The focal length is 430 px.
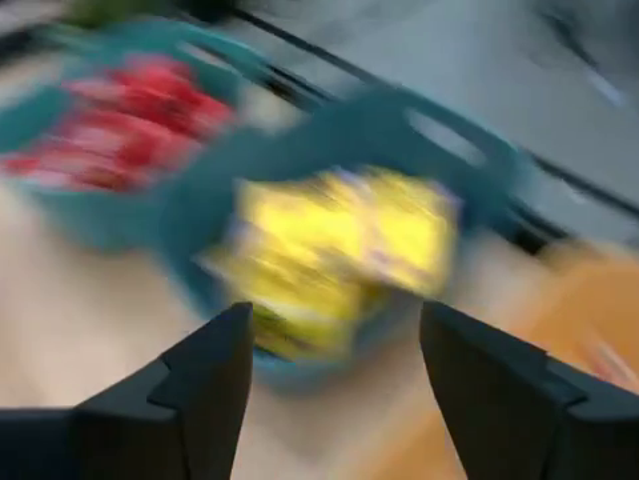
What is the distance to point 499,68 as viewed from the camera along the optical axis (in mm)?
2009

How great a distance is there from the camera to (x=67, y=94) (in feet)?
1.131

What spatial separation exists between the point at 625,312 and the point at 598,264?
31 millimetres

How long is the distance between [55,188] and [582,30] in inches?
102.29

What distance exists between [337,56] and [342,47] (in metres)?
0.101

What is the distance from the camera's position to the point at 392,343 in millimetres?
268

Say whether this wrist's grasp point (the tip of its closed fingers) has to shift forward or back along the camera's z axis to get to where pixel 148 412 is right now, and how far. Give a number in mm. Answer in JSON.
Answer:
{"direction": "back", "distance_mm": 55}

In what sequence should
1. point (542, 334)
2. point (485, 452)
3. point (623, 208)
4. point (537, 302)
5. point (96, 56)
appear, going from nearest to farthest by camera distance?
point (485, 452)
point (537, 302)
point (542, 334)
point (96, 56)
point (623, 208)

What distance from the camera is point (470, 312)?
0.279 metres

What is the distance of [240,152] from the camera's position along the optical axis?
0.270 metres

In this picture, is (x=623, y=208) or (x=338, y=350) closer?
(x=338, y=350)

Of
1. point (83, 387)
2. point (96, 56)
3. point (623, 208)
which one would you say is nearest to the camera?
point (83, 387)

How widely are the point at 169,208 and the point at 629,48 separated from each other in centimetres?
250.7

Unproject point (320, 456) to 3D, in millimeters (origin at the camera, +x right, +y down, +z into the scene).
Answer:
(0, 115, 227)

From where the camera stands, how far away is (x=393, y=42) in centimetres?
222.5

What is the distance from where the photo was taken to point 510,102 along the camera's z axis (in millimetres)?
1834

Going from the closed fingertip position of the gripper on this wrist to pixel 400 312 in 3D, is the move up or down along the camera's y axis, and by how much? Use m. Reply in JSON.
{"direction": "down", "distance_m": 0.023}

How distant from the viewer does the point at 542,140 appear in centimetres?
165.8

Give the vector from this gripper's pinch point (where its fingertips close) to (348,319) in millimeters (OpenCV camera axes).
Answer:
(10, 23, 120)

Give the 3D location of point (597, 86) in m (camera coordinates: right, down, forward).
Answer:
(1.179, -0.655, 1.883)

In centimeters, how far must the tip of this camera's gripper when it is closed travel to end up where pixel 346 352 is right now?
13.9

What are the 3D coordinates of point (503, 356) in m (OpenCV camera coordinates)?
(0.032, 0.021, 0.077)

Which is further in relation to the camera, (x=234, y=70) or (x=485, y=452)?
(x=234, y=70)

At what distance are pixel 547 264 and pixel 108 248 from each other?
313 millimetres

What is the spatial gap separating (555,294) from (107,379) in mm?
255

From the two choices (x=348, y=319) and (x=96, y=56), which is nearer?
(x=348, y=319)

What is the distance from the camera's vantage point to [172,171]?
0.247 metres
